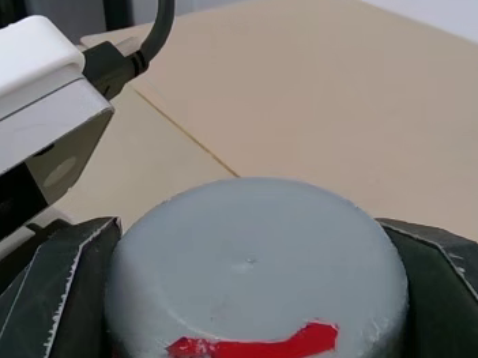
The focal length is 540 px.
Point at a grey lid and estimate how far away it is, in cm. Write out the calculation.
Pixel: (258, 282)
Opposite edges: (106, 308), (406, 308)
Apparent size = 406 - 106 = 300 px
Actual size ≈ 4.4 cm
Distance = focal length * actual size / apparent size = 540 * 4.4 / 300 = 7.9 cm
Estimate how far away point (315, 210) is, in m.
0.091
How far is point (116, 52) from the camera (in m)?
0.152
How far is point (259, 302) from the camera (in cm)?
7.6
